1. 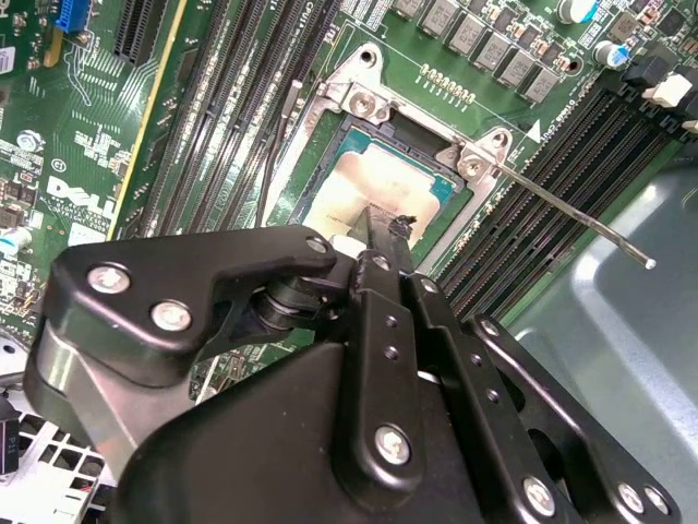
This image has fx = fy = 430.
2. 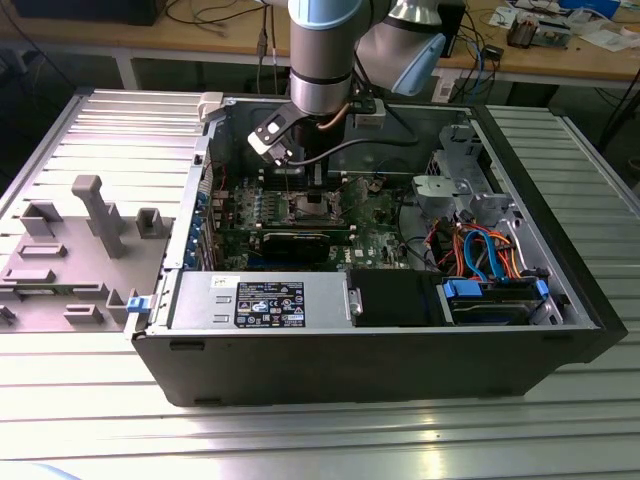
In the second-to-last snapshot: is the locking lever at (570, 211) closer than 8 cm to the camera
No
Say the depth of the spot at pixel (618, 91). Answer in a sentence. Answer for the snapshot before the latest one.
The camera sees the spot at pixel (618, 91) at a depth of 13.5 cm.
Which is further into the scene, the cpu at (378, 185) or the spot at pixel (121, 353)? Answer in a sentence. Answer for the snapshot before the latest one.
For the cpu at (378, 185) versus the spot at pixel (121, 353), the deeper object is the cpu at (378, 185).
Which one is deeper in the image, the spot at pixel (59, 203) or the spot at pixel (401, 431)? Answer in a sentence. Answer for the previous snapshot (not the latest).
Of the spot at pixel (401, 431) and the spot at pixel (59, 203), the more remote from the camera is the spot at pixel (59, 203).
